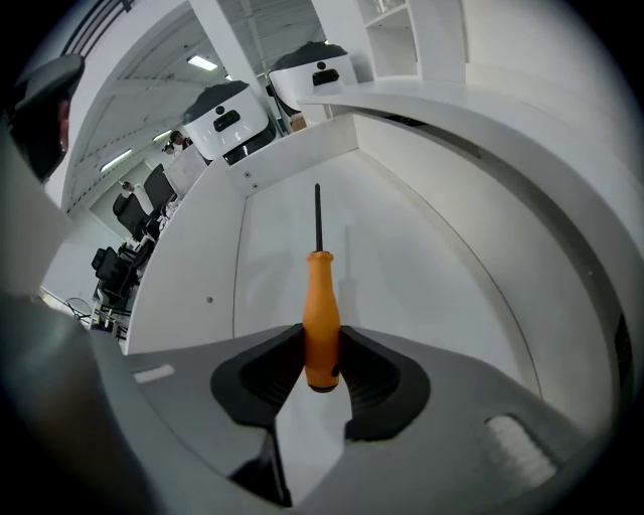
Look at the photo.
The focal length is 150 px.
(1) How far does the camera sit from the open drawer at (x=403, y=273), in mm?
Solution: Along the camera's viewing axis, the open drawer at (x=403, y=273) is 137 millimetres out.
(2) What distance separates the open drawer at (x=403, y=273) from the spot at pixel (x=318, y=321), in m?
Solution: The open drawer at (x=403, y=273) and the spot at pixel (x=318, y=321) sit about 0.09 metres from each other.
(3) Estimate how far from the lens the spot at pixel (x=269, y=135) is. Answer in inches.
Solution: Measured from the camera, the spot at pixel (x=269, y=135) is 33 inches away.
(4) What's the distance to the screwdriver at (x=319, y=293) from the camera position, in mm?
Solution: The distance between the lens and the screwdriver at (x=319, y=293) is 103 millimetres.
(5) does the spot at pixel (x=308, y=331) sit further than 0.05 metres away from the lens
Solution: Yes
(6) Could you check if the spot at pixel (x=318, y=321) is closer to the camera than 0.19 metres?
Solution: Yes
